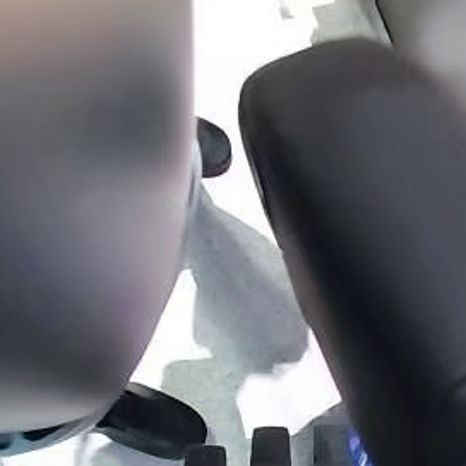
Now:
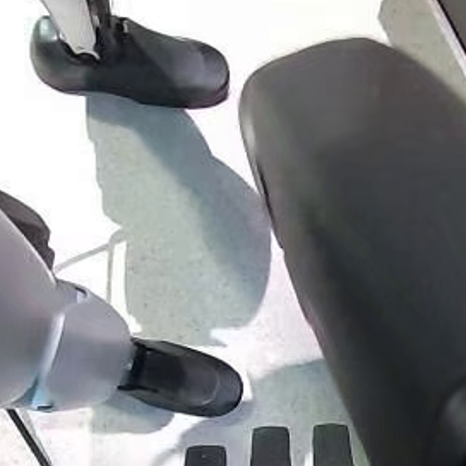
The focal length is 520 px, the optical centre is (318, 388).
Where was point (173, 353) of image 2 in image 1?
[146, 396]
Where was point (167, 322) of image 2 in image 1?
[145, 368]
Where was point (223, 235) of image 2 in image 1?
[206, 292]
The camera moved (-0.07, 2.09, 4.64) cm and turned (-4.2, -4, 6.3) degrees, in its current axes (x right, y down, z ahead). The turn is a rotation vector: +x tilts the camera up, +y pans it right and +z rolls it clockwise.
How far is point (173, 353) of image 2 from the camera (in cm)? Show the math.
In image 1: (146, 396)
Lens distortion: small
Corrected for the turn = (146, 396) rotated by (4.2, 4, -6.3) degrees = (185, 375)
Parallax in y = 375 - 353 = 22 px
Pixels from centre = 375 - 388 = -13 px
Depth = (focal length × move down - pixels from centre × move ahead) / parallax = (520 × 2.09 - (-13) × 4.64) / 22 = (1086.8 - (-60.32)) / 22 = 1147.12 / 22 = 52.1 cm
